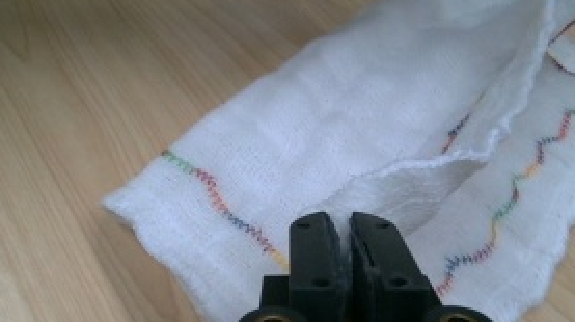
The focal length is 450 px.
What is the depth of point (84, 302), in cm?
15.5
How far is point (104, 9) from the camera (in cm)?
22.6
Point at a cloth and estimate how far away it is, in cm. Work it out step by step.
Location: (441, 121)
Endpoints: (347, 25), (538, 299)
Apparent size = sqrt((538 - 347)^2 + (299 - 25)^2) = 334 px
Real size: about 15.7 cm
Distance from the camera = focal length * real size / apparent size = 450 * 15.7 / 334 = 21.2 cm
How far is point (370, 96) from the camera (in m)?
0.212
